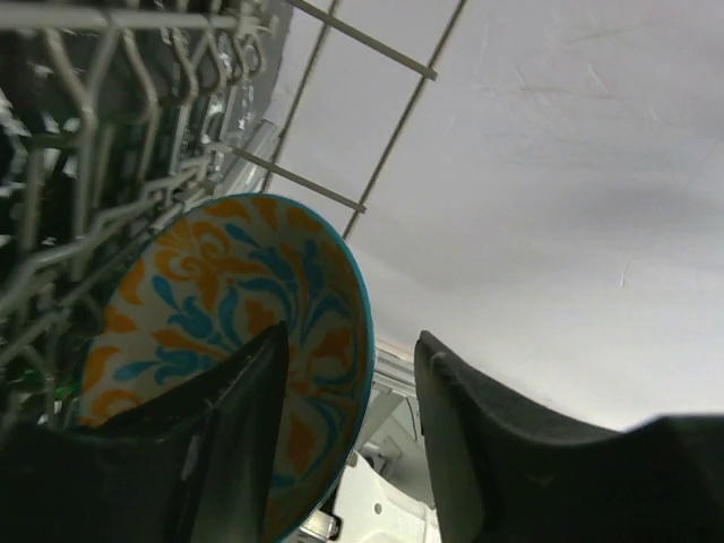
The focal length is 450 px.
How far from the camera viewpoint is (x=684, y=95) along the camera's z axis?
31.6 centimetres

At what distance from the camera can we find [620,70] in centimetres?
31.3

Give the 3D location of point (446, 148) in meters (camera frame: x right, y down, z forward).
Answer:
(0.082, -0.112, 0.393)

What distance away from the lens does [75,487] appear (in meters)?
0.042

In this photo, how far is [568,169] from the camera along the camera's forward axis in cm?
38.0

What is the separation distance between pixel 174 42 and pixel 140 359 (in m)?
0.106

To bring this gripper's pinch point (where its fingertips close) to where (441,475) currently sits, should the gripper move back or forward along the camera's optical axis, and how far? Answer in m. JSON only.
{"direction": "back", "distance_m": 0.055}

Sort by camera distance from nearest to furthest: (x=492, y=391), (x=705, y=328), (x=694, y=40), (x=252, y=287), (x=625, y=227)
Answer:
(x=492, y=391) → (x=252, y=287) → (x=694, y=40) → (x=625, y=227) → (x=705, y=328)

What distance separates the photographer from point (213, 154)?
9.95 inches

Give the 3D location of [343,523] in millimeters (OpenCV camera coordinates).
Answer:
(-7, 160, 283)

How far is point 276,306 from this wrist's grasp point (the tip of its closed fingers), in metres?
0.026

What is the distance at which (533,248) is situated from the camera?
1.500 feet

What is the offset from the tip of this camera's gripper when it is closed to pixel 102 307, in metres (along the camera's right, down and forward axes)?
(-0.086, -0.008, 0.005)

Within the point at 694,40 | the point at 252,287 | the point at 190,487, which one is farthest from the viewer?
the point at 694,40

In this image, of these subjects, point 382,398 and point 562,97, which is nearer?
point 562,97

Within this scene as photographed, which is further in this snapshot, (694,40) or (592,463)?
(694,40)

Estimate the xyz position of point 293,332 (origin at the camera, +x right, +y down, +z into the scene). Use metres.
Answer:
(-0.020, 0.019, 0.148)

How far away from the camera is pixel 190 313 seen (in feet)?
0.514

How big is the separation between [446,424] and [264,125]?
1.262ft

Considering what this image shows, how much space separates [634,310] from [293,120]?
1.377ft

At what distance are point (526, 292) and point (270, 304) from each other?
42.2 cm

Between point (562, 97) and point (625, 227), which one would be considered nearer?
point (562, 97)

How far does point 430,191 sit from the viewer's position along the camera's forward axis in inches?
17.07

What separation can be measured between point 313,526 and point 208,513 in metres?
0.228

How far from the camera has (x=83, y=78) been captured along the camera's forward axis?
11.0 centimetres

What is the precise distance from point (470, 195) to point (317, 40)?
0.637 feet

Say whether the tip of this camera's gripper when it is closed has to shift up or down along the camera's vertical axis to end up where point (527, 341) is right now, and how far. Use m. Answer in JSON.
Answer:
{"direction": "down", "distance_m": 0.068}
